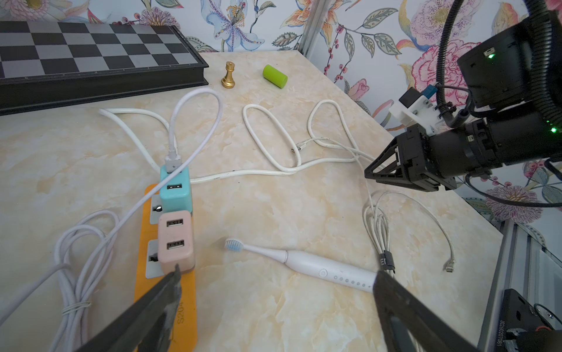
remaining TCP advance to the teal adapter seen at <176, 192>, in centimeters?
about 9.2 cm
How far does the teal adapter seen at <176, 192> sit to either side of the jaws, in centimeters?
9.5 cm to the left
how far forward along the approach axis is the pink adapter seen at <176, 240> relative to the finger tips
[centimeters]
about 5.8 cm
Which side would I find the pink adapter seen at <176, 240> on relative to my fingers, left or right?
left
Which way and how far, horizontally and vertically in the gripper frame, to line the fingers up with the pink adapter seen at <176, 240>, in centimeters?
8.4 cm to the left, then 3.2 cm down
